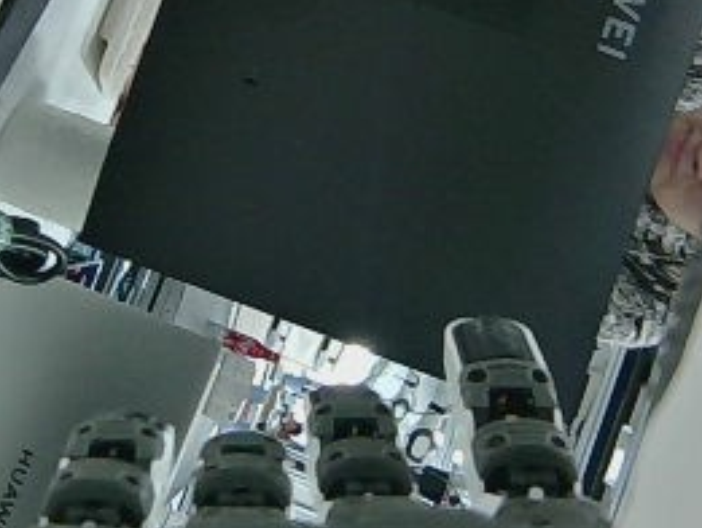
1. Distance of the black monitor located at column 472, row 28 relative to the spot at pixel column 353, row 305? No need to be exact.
around 18 centimeters
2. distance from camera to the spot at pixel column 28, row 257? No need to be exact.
around 73 centimeters
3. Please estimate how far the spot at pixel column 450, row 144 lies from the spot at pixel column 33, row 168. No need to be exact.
around 32 centimeters
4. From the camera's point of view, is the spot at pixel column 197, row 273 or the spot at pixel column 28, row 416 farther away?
the spot at pixel column 28, row 416
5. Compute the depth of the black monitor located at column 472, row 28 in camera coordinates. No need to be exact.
around 74 centimeters
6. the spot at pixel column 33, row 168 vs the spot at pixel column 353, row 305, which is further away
the spot at pixel column 33, row 168
